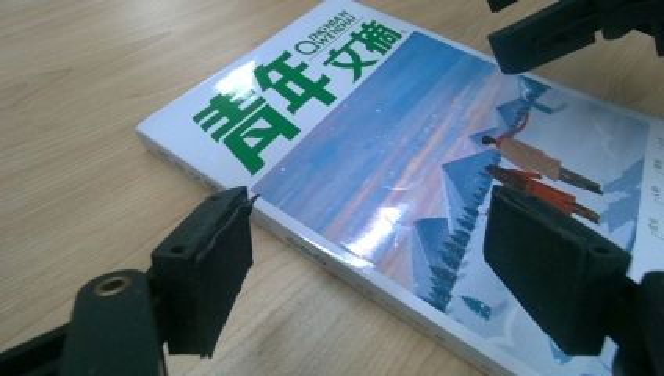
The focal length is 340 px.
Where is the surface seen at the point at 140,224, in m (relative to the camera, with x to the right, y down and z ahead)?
(-0.089, 0.018, 0.157)

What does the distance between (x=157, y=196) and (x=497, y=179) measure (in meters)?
0.17

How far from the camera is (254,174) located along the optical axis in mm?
158

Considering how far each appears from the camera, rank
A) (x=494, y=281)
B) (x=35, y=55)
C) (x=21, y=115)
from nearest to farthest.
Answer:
(x=494, y=281) → (x=21, y=115) → (x=35, y=55)

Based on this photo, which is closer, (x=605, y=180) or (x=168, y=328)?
(x=168, y=328)

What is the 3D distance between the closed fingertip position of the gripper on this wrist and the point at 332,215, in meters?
0.04

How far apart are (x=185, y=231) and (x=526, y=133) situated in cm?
18.6

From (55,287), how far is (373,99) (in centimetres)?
17.5

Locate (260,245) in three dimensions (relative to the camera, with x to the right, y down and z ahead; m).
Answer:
(-0.032, 0.027, 0.156)

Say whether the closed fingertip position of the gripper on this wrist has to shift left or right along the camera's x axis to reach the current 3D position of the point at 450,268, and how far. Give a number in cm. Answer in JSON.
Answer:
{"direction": "right", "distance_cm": 3.7}

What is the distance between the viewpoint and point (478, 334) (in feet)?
0.40

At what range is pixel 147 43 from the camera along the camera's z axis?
9.54 inches

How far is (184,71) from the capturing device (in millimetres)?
226

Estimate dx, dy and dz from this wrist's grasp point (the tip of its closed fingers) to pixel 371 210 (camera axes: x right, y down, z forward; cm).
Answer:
(0.7, 0.4, 3.8)

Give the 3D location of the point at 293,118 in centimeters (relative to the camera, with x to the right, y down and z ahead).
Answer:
(-2.0, -3.7, 18.2)

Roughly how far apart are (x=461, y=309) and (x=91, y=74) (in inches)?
10.00

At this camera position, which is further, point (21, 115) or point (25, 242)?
point (21, 115)

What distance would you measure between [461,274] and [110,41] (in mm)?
273

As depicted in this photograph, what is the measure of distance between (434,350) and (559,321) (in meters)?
0.08

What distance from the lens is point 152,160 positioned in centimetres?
18.0

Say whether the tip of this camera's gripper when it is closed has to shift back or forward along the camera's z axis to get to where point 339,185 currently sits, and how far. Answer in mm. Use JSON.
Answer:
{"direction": "forward", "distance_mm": 45}

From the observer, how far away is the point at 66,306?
0.440ft

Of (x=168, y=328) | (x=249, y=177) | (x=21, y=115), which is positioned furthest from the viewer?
(x=21, y=115)

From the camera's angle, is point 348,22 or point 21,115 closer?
point 21,115

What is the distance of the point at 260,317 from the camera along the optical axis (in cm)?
13.7

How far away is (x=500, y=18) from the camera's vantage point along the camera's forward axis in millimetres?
302

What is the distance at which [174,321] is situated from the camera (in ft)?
0.20
